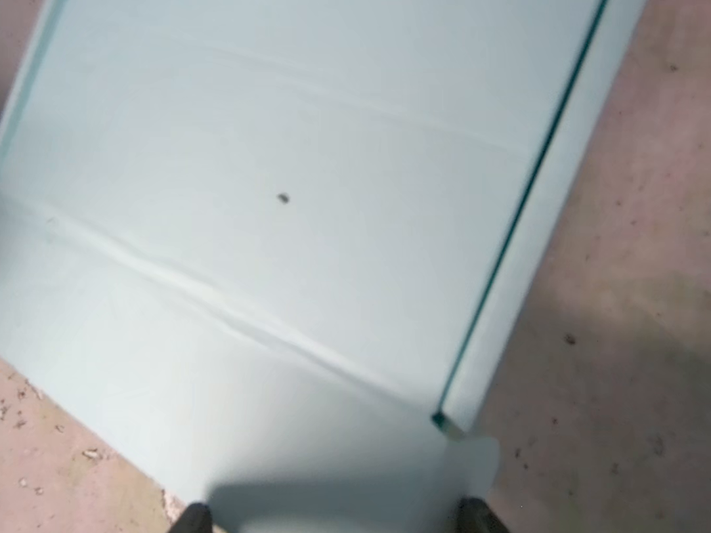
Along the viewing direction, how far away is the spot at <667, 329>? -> Roughly 11.2 cm
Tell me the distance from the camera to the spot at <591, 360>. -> Roughly 11.6 cm
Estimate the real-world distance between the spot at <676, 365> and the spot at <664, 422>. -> Roughly 1.3 cm
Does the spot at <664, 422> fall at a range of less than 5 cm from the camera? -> No
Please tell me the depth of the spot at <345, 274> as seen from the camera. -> Roughly 9.1 cm
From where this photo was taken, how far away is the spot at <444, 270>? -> Roughly 8.6 cm
